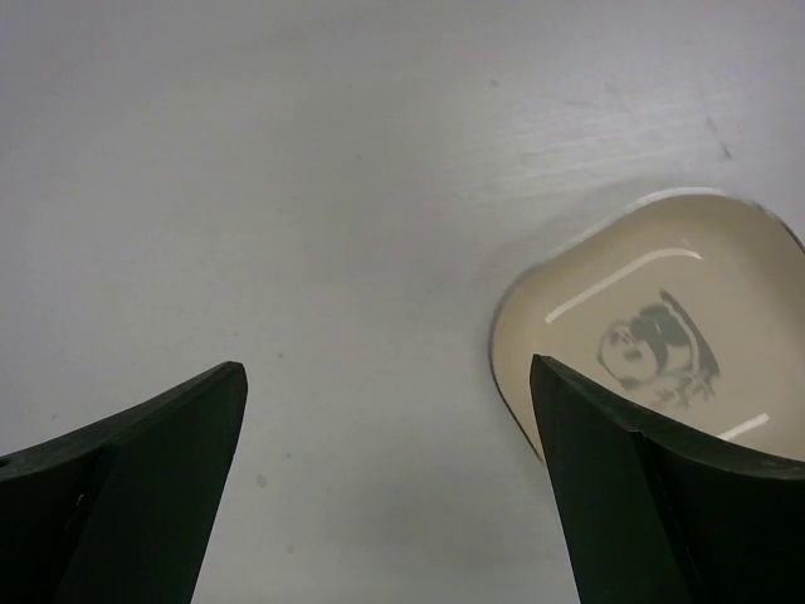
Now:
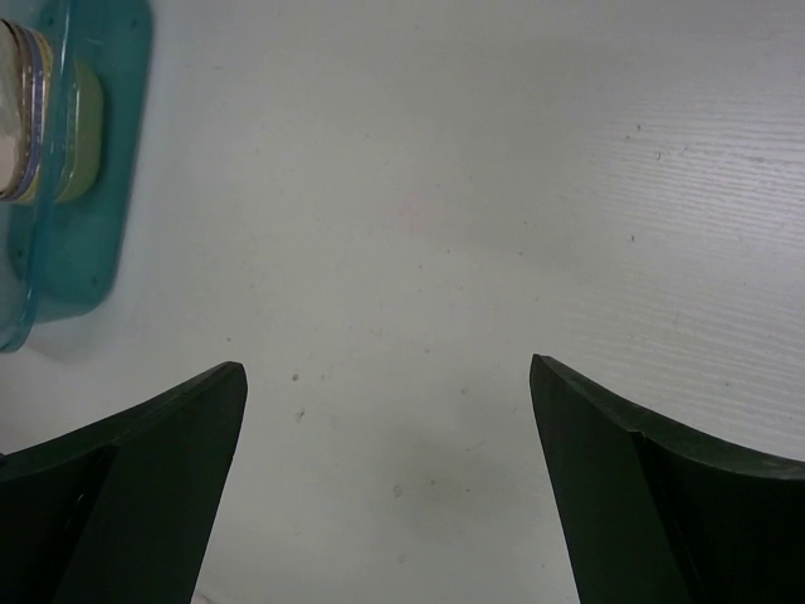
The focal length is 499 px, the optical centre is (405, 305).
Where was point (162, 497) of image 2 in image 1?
on the gripper
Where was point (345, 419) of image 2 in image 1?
hidden
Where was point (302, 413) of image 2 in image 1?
hidden
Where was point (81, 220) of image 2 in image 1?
out of view
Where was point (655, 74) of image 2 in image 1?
[330, 25]
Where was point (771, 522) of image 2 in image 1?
on the gripper
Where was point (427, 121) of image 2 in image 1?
[166, 131]
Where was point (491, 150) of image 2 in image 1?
[227, 134]
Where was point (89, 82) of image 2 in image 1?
out of view
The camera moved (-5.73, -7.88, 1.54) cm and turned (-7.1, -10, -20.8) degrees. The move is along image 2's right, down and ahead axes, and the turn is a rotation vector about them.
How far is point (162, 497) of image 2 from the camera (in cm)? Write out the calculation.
Match in image 1: it moves with the camera, so can't triangulate
Depth by eye ~ 9.8 cm
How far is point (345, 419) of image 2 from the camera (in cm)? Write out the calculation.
Match in image 1: hidden, so can't triangulate
Depth by eye ~ 34.2 cm
